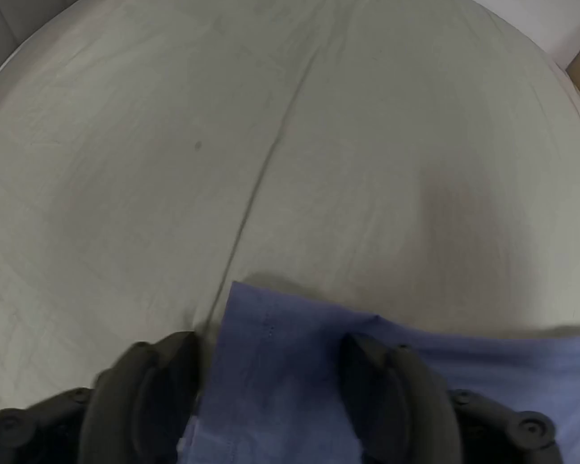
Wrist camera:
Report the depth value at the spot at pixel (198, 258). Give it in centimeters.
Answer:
10.8
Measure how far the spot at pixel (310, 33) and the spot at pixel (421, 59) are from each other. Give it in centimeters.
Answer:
10.5
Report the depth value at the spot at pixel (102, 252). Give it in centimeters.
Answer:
10.3
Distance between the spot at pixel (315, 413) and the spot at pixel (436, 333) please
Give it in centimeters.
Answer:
7.3
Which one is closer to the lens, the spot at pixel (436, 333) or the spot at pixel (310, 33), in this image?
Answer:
spot at pixel (436, 333)
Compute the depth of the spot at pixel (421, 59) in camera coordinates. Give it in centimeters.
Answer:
17.9
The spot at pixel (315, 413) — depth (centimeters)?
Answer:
10.5
